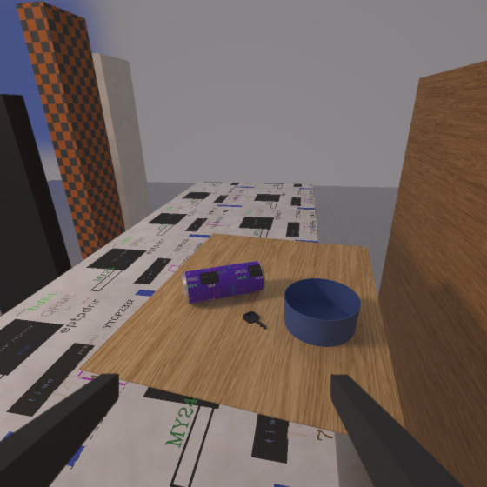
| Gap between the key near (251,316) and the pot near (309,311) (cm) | 3 |
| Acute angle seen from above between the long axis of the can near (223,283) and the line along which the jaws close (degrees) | 17 |
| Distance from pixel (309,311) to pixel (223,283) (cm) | 14 |
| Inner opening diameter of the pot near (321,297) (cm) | 10 |
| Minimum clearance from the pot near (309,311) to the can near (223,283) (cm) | 5 |
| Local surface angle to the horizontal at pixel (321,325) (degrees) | 88 |
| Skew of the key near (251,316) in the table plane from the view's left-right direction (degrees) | 52 |
